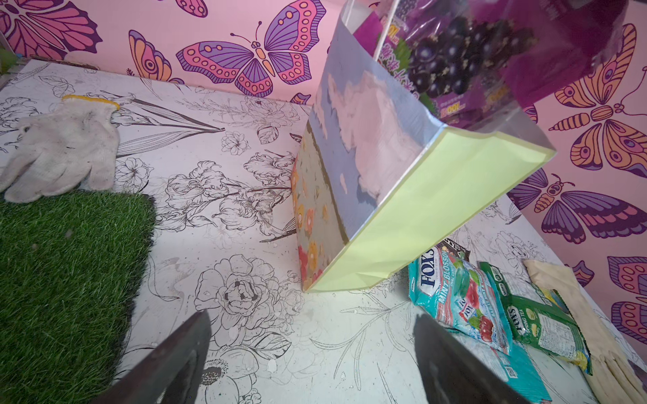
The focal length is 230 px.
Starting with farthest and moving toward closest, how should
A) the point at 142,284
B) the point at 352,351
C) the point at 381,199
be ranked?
the point at 352,351
the point at 142,284
the point at 381,199

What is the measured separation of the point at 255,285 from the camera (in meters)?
0.305

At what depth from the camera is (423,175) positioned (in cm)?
14.9

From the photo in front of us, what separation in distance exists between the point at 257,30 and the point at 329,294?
20.34 inches

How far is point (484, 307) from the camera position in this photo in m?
0.357

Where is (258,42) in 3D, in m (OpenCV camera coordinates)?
(-0.122, -0.326, 0.507)

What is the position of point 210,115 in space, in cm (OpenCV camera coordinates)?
(-21.3, -15.9, 47.0)

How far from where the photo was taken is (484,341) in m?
0.328

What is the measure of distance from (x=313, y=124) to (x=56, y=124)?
383 mm

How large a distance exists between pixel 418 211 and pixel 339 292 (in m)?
0.197

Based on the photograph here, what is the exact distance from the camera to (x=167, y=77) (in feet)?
1.699

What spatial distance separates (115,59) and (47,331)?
0.492 meters

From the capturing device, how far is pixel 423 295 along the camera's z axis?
0.342m

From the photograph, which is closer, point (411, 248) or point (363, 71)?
point (363, 71)

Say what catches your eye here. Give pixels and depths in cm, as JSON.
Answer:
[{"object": "magenta grape bag", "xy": [449, 59], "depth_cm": 17.8}]

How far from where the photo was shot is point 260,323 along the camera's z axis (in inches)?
11.08

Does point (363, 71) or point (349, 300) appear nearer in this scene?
point (363, 71)

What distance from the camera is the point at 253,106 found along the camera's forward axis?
53.4 centimetres
